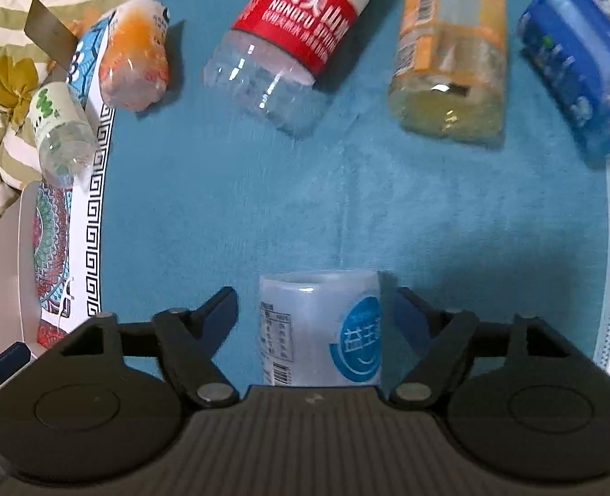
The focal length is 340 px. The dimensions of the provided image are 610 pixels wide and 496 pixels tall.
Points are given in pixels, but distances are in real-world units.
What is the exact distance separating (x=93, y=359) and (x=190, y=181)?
18.9 centimetres

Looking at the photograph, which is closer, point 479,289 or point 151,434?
point 151,434

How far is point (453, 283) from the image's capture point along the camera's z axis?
0.567 ft

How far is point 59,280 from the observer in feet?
0.993

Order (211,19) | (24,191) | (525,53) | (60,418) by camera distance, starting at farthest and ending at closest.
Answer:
(24,191) > (211,19) > (525,53) > (60,418)

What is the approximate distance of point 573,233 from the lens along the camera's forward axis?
0.477ft

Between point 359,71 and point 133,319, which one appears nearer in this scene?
point 359,71

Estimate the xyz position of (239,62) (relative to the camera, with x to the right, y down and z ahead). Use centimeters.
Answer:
(-3.5, -9.7, 15.7)

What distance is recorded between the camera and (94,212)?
0.277 meters

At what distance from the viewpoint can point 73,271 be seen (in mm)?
292

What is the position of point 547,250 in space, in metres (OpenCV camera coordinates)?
(0.134, 0.005, 0.152)

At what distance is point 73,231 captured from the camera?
0.291 meters

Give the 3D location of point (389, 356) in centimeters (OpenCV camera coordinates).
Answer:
(4.9, 6.4, 18.6)

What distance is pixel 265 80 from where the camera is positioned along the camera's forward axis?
165 mm

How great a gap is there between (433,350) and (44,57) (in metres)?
1.112

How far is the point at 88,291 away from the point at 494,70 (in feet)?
1.187

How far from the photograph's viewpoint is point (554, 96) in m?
0.142

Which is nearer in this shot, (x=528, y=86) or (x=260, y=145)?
(x=528, y=86)

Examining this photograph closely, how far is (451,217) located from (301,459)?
158 mm

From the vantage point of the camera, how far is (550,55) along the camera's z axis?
0.115 meters

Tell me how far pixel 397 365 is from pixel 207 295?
0.134 meters

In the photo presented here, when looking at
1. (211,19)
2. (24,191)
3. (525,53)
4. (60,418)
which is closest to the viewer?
(60,418)

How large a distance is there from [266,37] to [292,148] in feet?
0.243
